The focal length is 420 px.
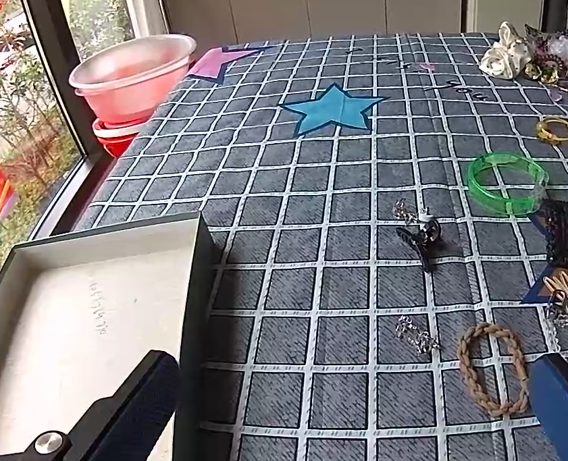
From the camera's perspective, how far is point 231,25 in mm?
1476

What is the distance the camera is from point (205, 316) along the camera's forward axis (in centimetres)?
29.5

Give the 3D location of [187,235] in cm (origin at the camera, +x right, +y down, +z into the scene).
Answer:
(-8.0, 0.4, 33.9)

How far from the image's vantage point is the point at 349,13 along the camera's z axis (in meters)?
1.39

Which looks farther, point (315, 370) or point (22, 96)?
point (22, 96)

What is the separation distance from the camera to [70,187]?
4.042ft

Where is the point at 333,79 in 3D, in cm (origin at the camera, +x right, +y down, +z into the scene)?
(6.3, -20.8, 54.7)

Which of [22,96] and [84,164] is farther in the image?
[84,164]

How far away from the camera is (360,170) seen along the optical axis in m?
0.39

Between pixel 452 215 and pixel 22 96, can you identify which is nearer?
pixel 452 215

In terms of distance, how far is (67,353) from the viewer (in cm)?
28.5

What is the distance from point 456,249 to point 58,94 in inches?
52.38

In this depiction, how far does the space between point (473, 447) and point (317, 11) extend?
153.6 cm

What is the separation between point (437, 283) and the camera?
0.28 meters

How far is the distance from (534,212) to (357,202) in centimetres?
15.5

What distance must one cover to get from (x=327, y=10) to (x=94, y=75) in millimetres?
855

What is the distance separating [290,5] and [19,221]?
1175 mm

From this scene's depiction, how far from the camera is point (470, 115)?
42.9 centimetres

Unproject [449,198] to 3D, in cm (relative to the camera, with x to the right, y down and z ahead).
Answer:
(14.1, -2.8, 33.7)

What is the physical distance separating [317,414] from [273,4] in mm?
1513

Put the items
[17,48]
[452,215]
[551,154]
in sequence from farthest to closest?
[17,48] → [551,154] → [452,215]

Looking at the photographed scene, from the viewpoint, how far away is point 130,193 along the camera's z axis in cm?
43.2

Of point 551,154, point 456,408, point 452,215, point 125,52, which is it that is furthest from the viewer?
point 125,52
